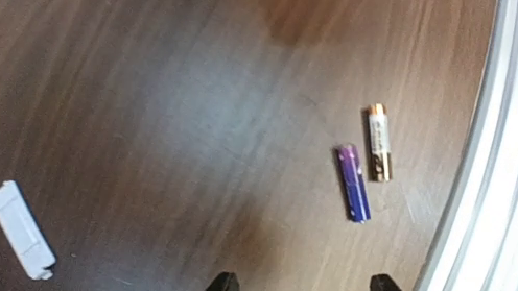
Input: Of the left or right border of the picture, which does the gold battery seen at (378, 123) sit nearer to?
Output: Right
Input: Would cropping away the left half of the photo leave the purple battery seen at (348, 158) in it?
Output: Yes
